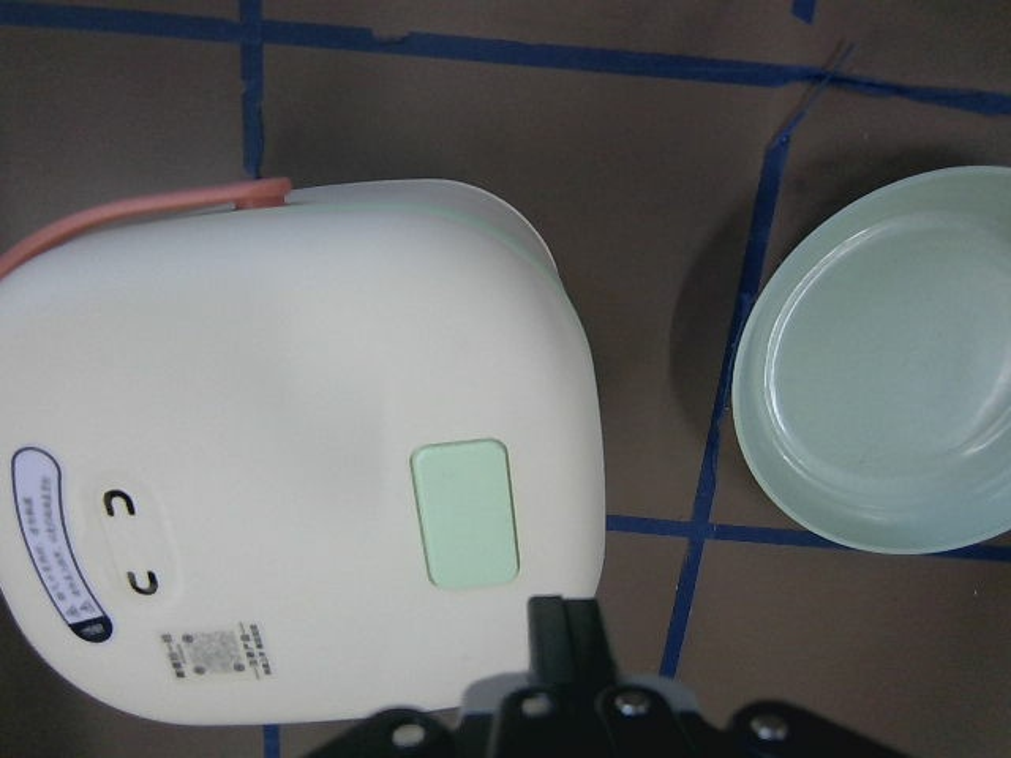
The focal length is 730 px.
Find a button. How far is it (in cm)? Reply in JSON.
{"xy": [465, 515], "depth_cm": 19.7}
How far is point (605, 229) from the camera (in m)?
0.356
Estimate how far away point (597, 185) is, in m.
0.348
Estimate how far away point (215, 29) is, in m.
0.328
